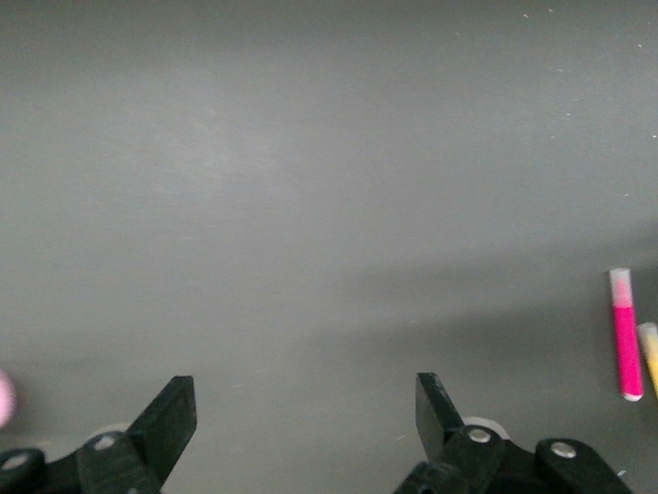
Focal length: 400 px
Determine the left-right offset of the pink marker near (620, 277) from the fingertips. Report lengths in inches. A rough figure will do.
Close to 11 in right.
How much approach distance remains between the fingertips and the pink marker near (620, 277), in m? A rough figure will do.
Roughly 0.22 m ahead of the tips.
